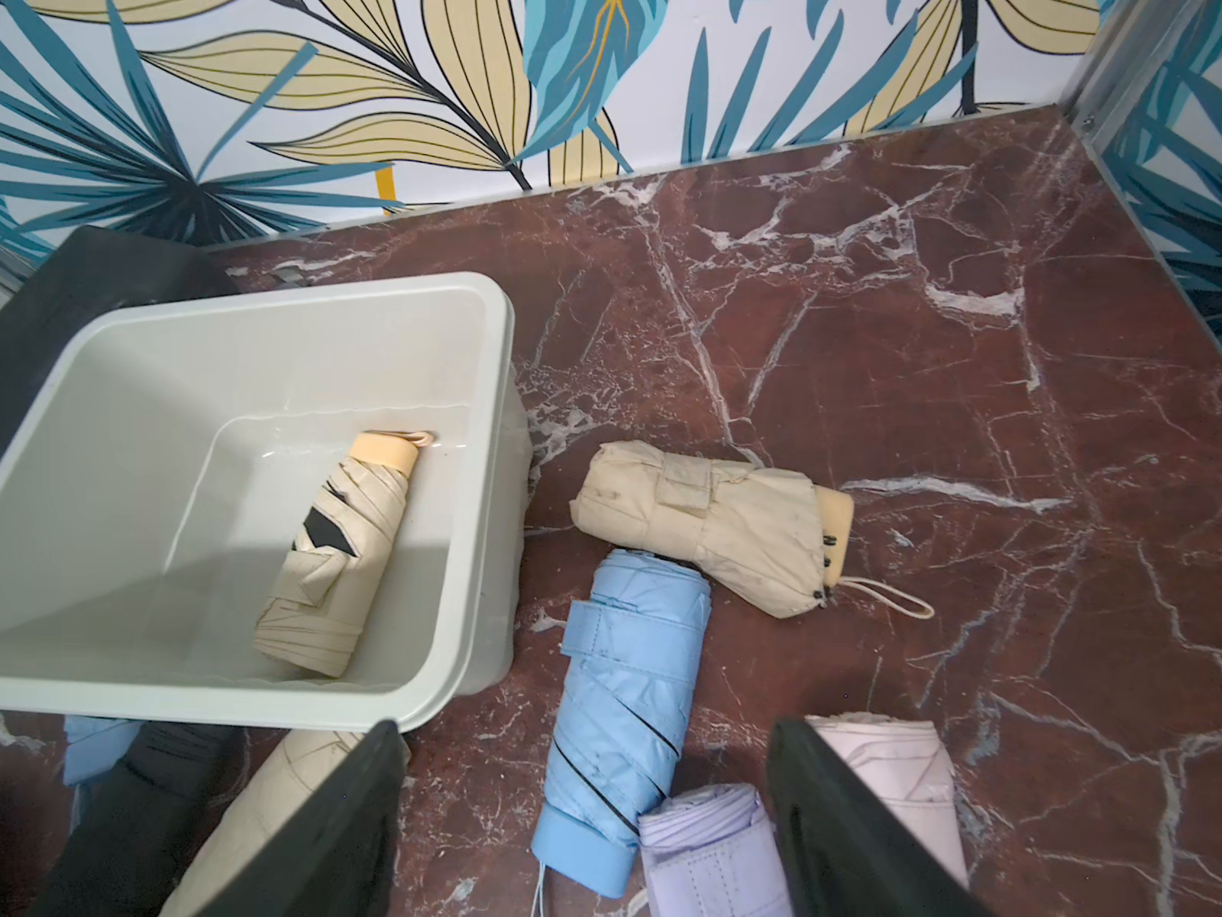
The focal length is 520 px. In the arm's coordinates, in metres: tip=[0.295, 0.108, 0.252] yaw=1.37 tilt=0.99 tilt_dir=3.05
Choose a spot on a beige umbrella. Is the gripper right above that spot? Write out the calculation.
Beige umbrella: pixel (745, 520)
Going straight down, the gripper lands at: (656, 761)
Gap right in the picture ≈ 0.059 m
Gap up in the picture ≈ 0.112 m
Picture right, in the arm's axes = (cos(yaw), sin(yaw)) = (cos(1.37), sin(1.37)) = (0.199, 0.980)
Picture up, in the arm's axes = (-sin(yaw), cos(yaw)) = (-0.980, 0.199)
Move = gap right · picture right + gap up · picture up = 0.059 · (0.199, 0.980) + 0.112 · (-0.980, 0.199) = (-0.098, 0.080) m
Goal = tip + move = (0.295, 0.108) + (-0.098, 0.080) = (0.197, 0.188) m
Length of the move = √((-0.098)² + 0.080²) = 0.127 m
Lined up (within 0.02 m)? 0.127 ≥ 0.02, so no
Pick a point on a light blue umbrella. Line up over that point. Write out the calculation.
Light blue umbrella: pixel (632, 638)
Going straight down, the gripper lands at: (656, 761)
Gap right in the picture ≈ -0.010 m
Gap up in the picture ≈ 0.057 m
Picture right, in the arm's axes = (cos(yaw), sin(yaw)) = (cos(1.37), sin(1.37)) = (0.199, 0.980)
Picture up, in the arm's axes = (-sin(yaw), cos(yaw)) = (-0.980, 0.199)
Move = gap right · picture right + gap up · picture up = -0.010 · (0.199, 0.980) + 0.057 · (-0.980, 0.199) = (-0.058, 0.002) m
Goal = tip + move = (0.295, 0.108) + (-0.058, 0.002) = (0.237, 0.110) m
Length of the move = √((-0.058)² + 0.002²) = 0.058 m
Lined up before moving (within 0.02 m)? 0.058 ≥ 0.02, so no
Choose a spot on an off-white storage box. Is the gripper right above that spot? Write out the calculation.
Off-white storage box: pixel (92, 603)
Going straight down, the gripper lands at: (656, 761)
Gap right in the picture ≈ -0.343 m
Gap up in the picture ≈ 0.078 m
Picture right, in the arm's axes = (cos(yaw), sin(yaw)) = (cos(1.37), sin(1.37)) = (0.199, 0.980)
Picture up, in the arm's axes = (-sin(yaw), cos(yaw)) = (-0.980, 0.199)
Move = gap right · picture right + gap up · picture up = -0.343 · (0.199, 0.980) + 0.078 · (-0.980, 0.199) = (-0.145, -0.321) m
Goal = tip + move = (0.295, 0.108) + (-0.145, -0.321) = (0.150, -0.213) m
Length of the move = √((-0.145)² + (-0.321)²) = 0.352 m
Lined up (within 0.02 m)? 0.352 ≥ 0.02, so no
